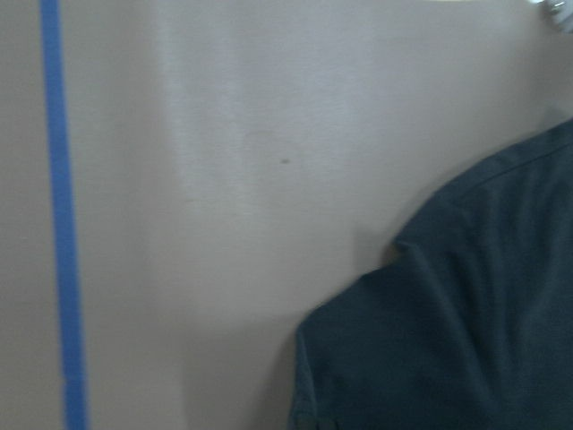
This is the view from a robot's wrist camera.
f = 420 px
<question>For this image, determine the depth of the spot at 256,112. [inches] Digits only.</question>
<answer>9.9</answer>
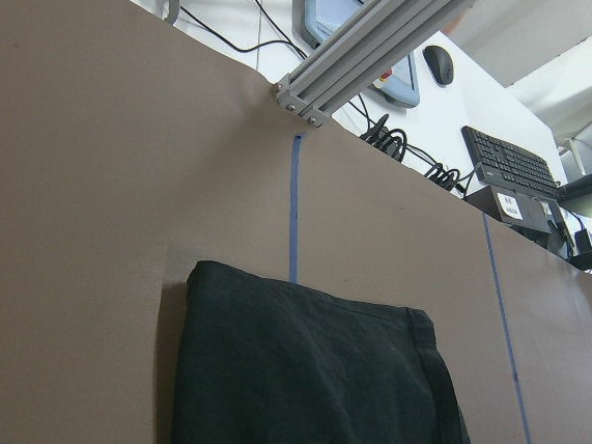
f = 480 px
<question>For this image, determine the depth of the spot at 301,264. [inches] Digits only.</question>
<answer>19.1</answer>
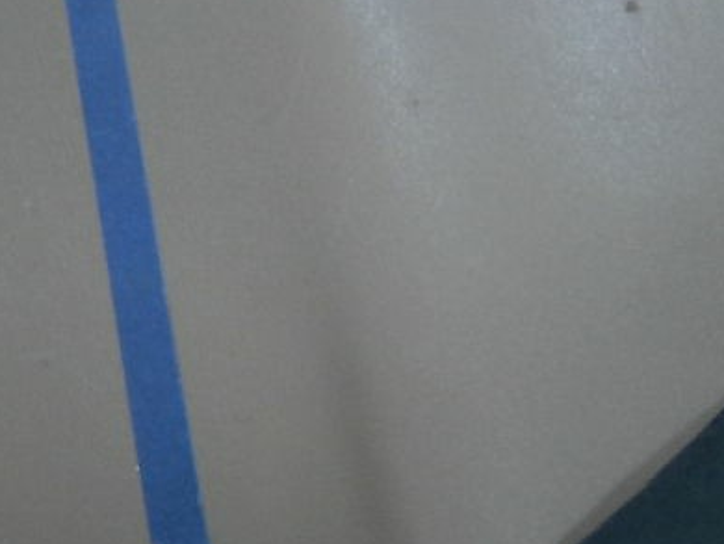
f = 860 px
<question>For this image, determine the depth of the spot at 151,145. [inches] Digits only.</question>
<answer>7.0</answer>
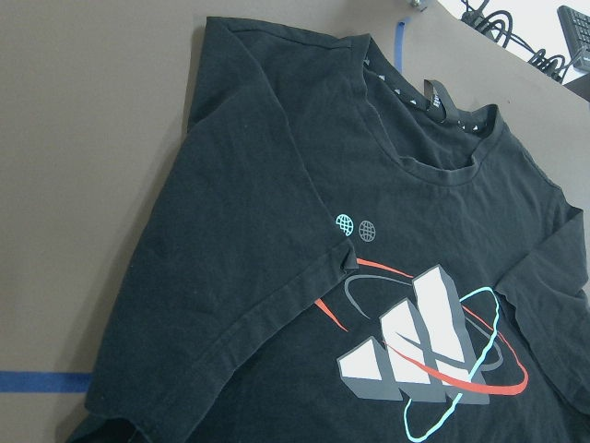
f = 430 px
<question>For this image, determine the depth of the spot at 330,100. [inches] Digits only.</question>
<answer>14.2</answer>
